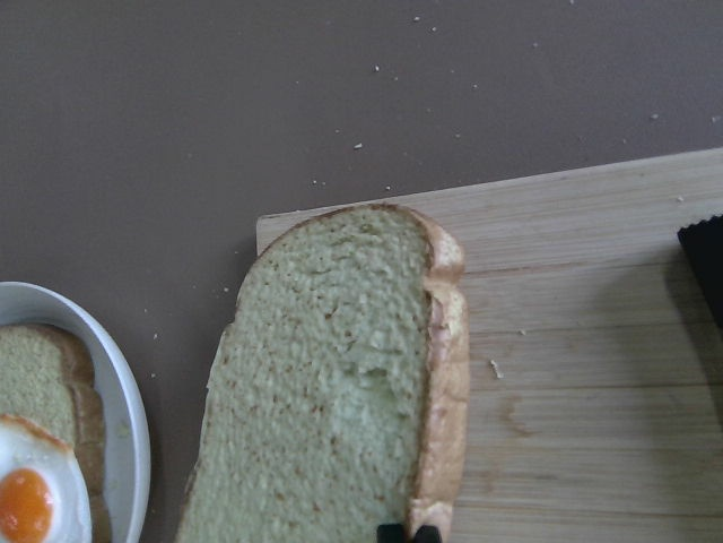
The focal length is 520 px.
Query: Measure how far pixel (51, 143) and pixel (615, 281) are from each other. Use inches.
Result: ~13 in
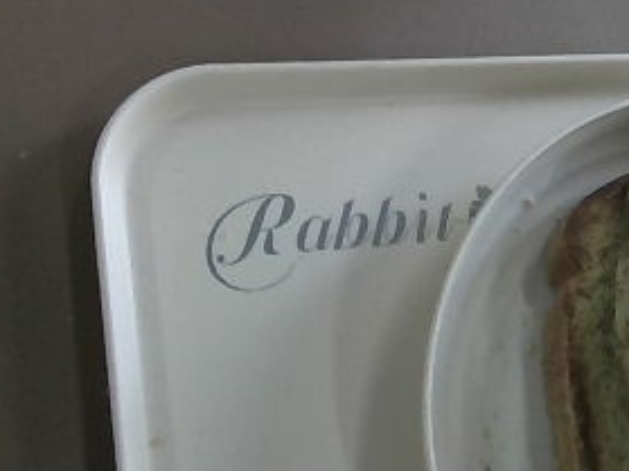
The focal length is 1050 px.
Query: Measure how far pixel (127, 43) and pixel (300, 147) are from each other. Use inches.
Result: ~2 in
